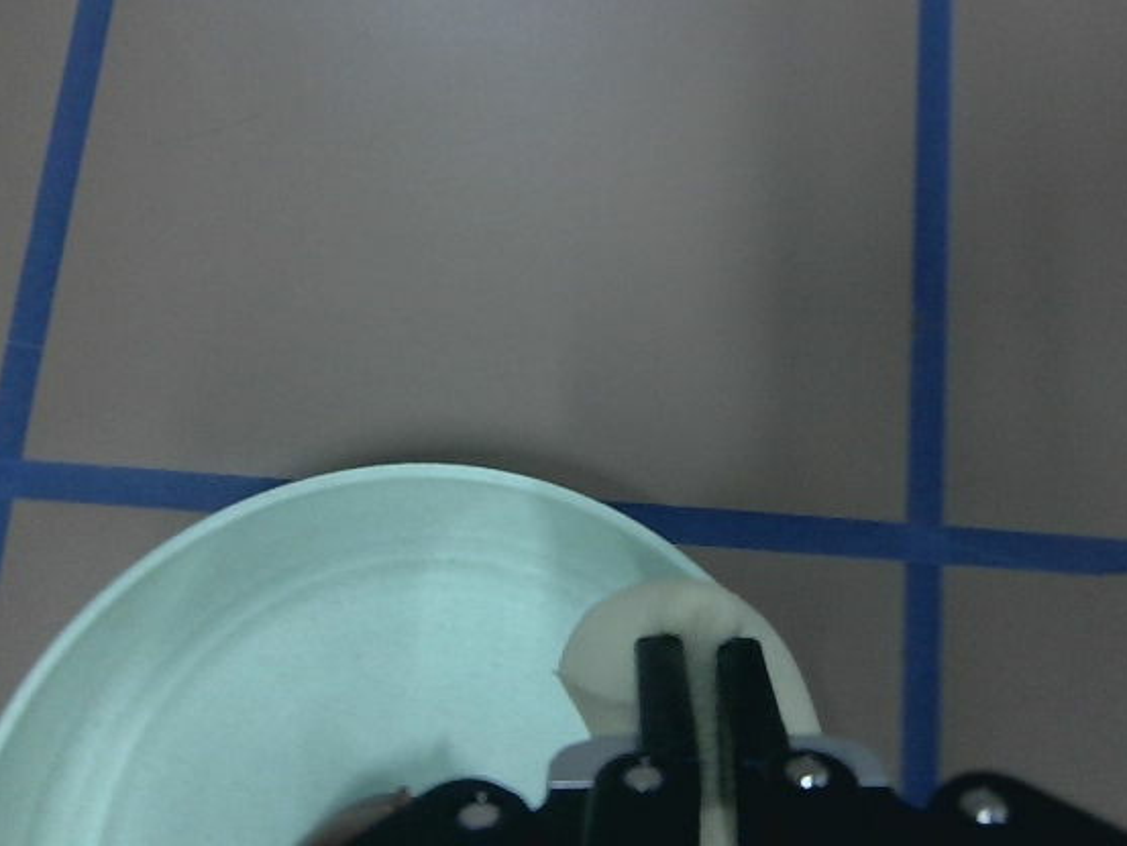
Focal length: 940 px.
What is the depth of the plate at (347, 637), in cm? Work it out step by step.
Real span ≈ 7.8 cm
Edge pixels: (296, 484), (352, 799)
Span in pixels = √((352 - 296)² + (799 - 484)²) = 320 px
Depth = focal length · real span / span in pixels = 940 · 7.8 / 320 = 22.9 cm
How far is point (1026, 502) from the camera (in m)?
0.25
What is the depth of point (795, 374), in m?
0.25
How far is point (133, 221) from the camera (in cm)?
25.2
